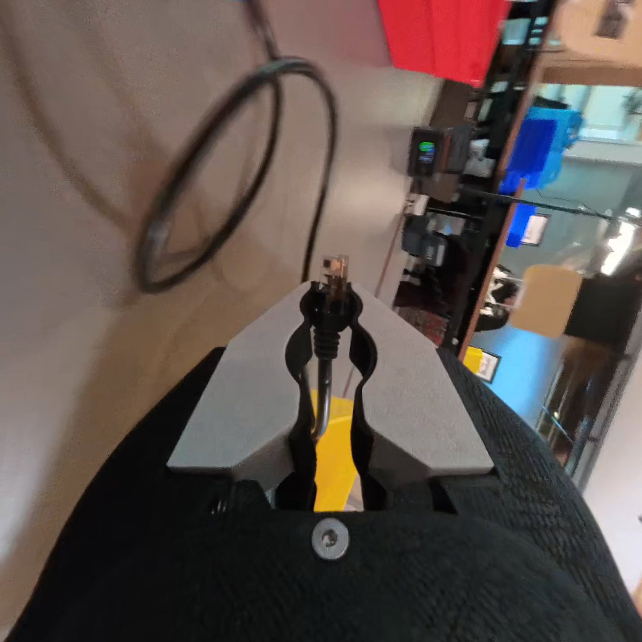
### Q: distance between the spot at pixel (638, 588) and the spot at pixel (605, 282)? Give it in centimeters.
roughly 372.4 cm

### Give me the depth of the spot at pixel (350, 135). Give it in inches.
roughly 13.5 in

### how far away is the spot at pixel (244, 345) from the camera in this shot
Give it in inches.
roughly 3.9 in

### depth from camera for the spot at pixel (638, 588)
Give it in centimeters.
roughly 309.3 cm

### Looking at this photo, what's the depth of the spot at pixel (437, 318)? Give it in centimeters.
roughly 397.5 cm

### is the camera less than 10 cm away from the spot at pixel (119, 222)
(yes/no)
no

